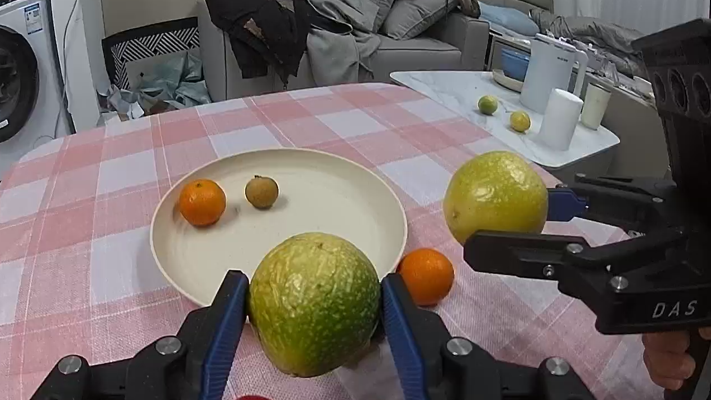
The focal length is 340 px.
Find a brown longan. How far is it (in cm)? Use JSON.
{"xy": [261, 193], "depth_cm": 28.7}
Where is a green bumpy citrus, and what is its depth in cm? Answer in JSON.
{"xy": [314, 301], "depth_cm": 10.2}
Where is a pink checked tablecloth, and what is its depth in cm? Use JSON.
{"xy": [43, 287], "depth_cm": 20.5}
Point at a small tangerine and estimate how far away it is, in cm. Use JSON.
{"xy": [203, 202], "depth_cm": 26.1}
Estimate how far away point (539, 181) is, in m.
0.134
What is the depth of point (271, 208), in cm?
29.7
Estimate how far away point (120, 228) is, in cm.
27.3
